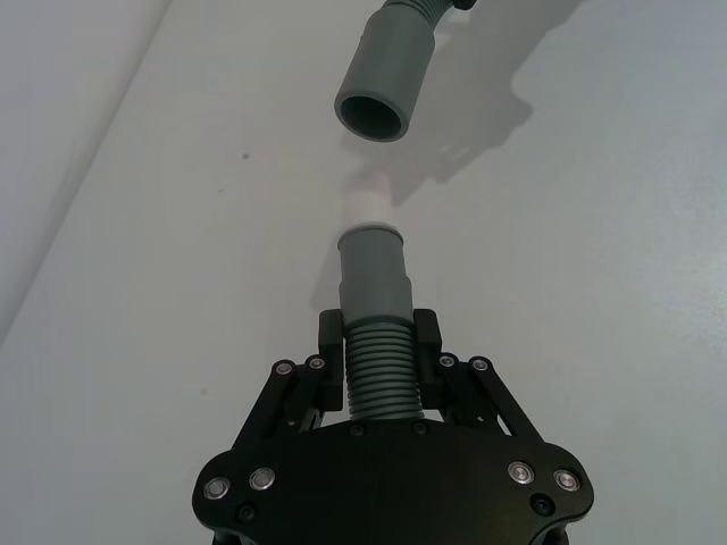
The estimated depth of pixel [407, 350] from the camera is 145 mm.
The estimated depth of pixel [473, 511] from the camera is 85 mm.
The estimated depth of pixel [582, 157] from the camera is 244 mm.
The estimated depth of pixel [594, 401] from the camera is 176 mm.
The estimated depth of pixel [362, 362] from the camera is 144 mm.
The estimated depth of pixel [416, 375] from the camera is 142 mm.
